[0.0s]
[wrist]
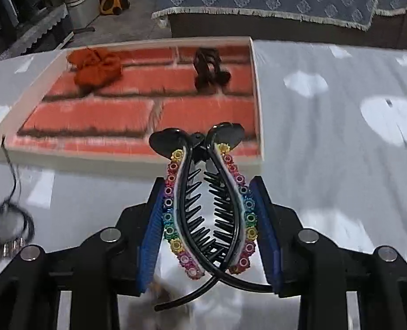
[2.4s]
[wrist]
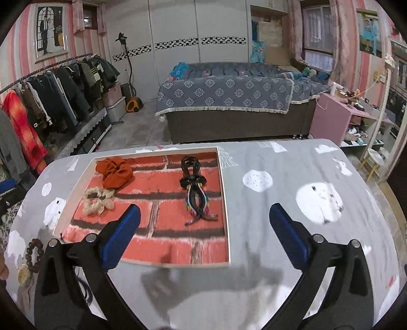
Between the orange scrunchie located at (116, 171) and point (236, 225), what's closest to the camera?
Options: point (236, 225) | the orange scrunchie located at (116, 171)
point (236, 225)
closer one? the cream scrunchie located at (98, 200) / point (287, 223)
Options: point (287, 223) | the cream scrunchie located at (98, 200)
point (287, 223)
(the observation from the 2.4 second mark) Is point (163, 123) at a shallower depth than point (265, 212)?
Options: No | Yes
No
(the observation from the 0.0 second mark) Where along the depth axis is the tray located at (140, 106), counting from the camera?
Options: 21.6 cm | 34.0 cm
34.0 cm
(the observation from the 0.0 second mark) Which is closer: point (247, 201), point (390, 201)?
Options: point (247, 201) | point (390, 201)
point (247, 201)
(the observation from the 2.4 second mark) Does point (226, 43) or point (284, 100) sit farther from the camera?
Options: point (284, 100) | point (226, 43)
point (226, 43)
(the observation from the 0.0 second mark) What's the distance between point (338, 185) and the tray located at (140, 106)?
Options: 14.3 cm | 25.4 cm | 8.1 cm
25.4 cm
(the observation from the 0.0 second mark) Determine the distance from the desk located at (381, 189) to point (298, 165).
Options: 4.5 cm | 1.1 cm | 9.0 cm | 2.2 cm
9.0 cm
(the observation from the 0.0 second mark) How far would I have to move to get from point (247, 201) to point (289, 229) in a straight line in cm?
2.9 cm.
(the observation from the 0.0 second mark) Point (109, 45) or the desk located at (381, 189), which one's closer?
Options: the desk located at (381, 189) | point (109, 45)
the desk located at (381, 189)
